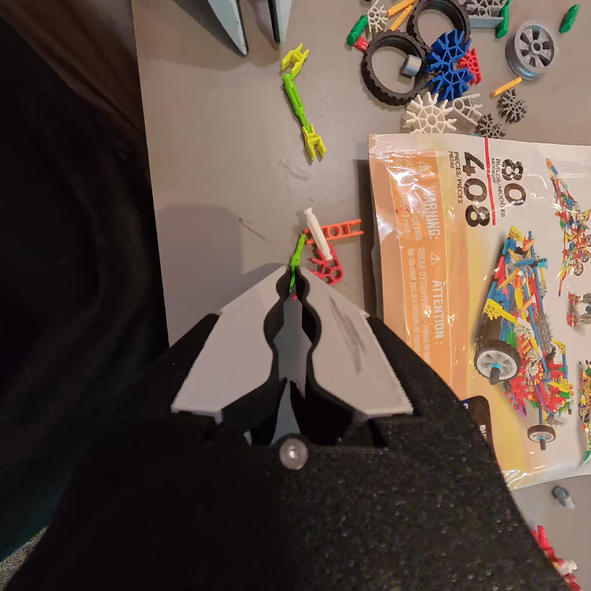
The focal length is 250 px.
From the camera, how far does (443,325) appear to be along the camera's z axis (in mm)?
157

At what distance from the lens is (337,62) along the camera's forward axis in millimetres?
162

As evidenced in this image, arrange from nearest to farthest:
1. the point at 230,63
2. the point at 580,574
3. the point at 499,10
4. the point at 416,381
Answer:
1. the point at 416,381
2. the point at 230,63
3. the point at 499,10
4. the point at 580,574

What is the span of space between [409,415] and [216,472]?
4.7cm

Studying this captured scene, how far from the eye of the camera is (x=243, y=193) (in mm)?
153

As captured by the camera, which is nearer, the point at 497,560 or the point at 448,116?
the point at 497,560

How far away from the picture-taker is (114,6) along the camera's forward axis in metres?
0.225

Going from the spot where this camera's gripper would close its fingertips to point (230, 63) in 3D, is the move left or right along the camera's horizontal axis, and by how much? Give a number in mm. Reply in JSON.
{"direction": "left", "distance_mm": 40}

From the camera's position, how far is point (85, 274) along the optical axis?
0.423 feet

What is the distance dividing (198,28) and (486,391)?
293 millimetres

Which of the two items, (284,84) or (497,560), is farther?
(284,84)

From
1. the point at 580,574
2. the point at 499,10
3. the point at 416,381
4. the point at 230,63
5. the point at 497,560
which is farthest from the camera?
the point at 580,574

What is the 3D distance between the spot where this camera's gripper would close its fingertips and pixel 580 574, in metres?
0.330

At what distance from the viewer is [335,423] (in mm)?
72

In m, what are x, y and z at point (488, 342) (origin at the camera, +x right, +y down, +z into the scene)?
(0.132, 0.032, 0.169)

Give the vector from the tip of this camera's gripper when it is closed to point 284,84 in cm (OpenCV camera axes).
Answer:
(-0.7, -11.6, 0.2)

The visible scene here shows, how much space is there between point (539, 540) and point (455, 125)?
31.0 cm

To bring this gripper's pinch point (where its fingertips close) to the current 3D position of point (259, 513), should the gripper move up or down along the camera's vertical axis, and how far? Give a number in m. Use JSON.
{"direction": "down", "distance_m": 0.053}

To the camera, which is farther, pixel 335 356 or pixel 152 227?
pixel 152 227

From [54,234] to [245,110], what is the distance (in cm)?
12.4

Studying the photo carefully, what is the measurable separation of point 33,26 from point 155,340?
11.37 inches

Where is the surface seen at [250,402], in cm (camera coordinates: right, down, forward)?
(-1.2, 2.9, 6.6)

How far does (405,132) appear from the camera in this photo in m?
0.170

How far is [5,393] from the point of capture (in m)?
0.106

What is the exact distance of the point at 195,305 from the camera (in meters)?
0.149

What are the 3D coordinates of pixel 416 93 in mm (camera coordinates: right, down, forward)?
(80, -134, 164)

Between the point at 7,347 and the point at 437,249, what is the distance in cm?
22.0
